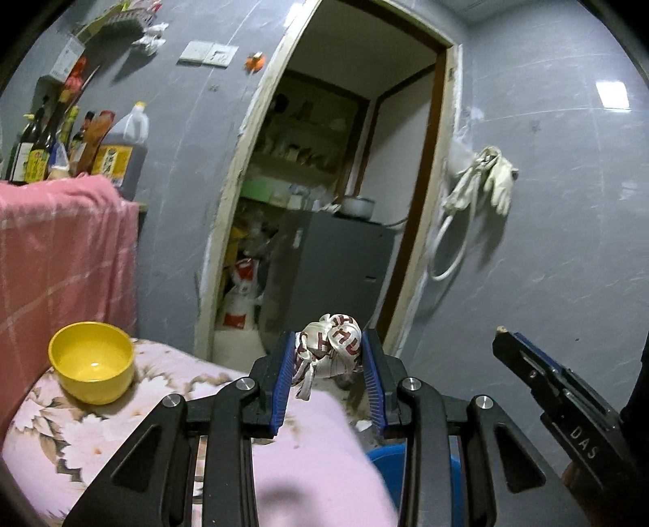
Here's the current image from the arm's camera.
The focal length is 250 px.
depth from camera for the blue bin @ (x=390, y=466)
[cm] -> 38 cm
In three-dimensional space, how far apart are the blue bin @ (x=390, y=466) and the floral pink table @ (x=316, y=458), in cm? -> 26 cm
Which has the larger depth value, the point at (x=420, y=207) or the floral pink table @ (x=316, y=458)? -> the point at (x=420, y=207)
